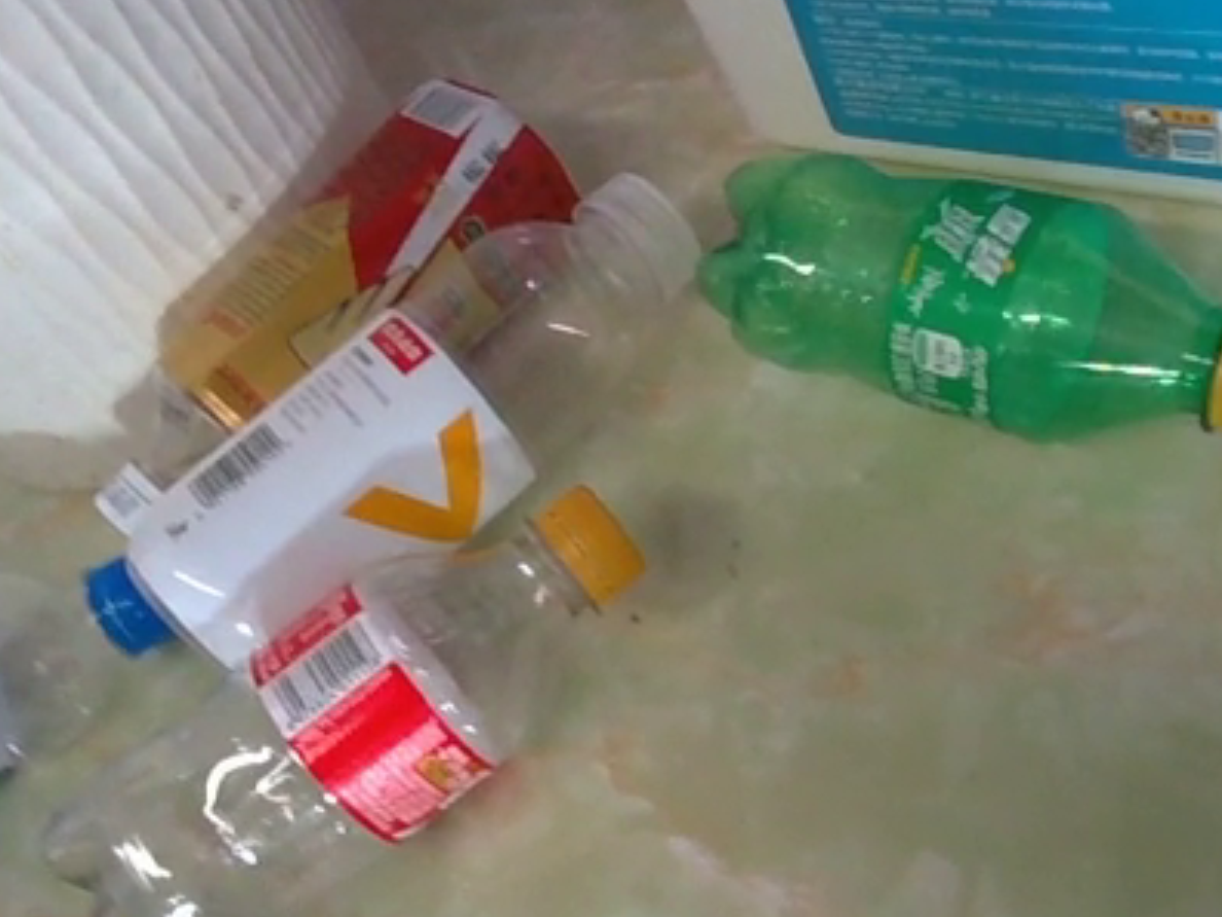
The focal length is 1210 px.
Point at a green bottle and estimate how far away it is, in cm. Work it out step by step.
Position in the image: (989, 316)
Endpoints: (991, 424), (1037, 194)
Apparent size = √((1037 - 991)² + (424 - 194)²) = 235 px
Physical size ≈ 5.7 cm
Depth = focal length · physical size / apparent size = 1210 · 5.7 / 235 = 29.3 cm
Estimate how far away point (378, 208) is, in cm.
38.1
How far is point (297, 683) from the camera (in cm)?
28.3
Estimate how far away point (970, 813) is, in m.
0.274
